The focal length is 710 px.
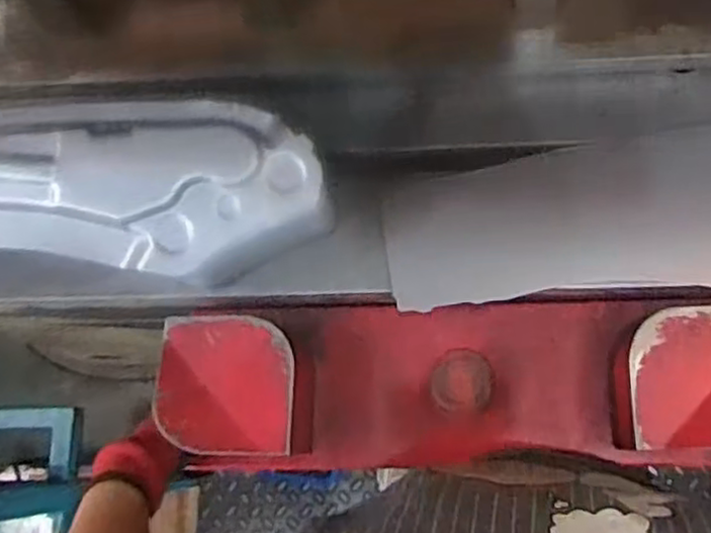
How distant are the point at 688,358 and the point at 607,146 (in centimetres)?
22.1

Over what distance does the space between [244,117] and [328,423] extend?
1.005ft

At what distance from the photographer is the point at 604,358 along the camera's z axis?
66.5 centimetres

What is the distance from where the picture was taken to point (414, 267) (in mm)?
673

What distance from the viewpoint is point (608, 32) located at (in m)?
0.645

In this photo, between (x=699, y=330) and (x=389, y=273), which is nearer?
(x=699, y=330)

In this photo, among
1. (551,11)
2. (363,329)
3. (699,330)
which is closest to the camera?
(699,330)

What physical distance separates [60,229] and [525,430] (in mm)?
434

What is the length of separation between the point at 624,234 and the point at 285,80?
0.368 m

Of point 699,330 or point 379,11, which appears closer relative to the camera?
point 699,330

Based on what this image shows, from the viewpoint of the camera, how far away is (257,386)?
2.188 ft

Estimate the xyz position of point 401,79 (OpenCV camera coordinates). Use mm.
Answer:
(45, -182, 688)

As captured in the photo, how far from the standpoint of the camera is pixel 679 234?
650mm

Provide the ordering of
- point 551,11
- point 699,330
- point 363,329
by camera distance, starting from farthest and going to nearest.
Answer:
point 363,329 → point 551,11 → point 699,330

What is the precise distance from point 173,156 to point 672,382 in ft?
1.454

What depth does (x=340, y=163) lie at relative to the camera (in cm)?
70.3

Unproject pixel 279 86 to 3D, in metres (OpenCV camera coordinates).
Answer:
(-0.074, -0.181, 0.727)

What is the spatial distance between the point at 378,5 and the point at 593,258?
1.025 ft

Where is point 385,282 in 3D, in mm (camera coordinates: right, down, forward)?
(30, 15, 668)

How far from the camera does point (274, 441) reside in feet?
2.166

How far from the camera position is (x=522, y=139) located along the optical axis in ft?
2.248

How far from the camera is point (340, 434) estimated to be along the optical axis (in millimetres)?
706

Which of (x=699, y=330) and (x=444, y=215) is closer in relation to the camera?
(x=699, y=330)
